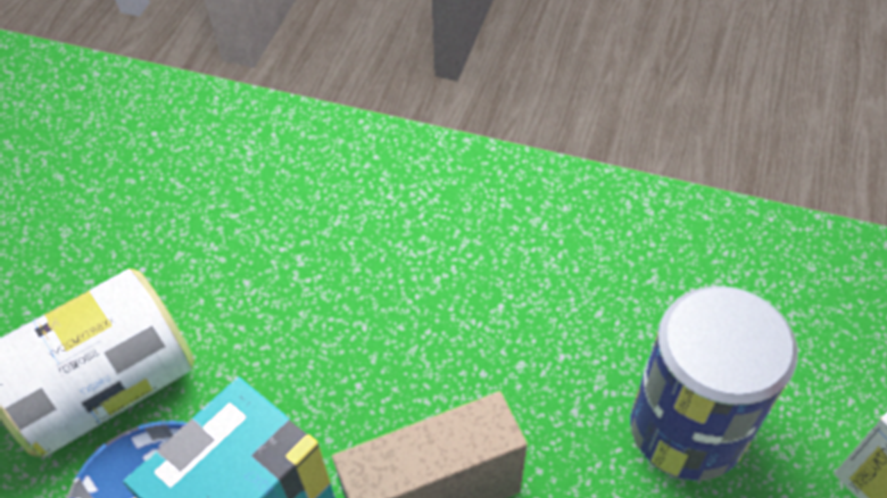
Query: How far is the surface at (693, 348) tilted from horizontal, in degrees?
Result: 0°
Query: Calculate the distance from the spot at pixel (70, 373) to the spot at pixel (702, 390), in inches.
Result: 14.0in
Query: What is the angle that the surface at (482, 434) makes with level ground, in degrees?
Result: 0°
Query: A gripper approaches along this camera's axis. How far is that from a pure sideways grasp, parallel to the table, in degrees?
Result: 53°
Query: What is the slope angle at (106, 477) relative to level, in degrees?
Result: 48°
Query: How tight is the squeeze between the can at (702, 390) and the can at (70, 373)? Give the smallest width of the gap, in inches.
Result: 10.9in
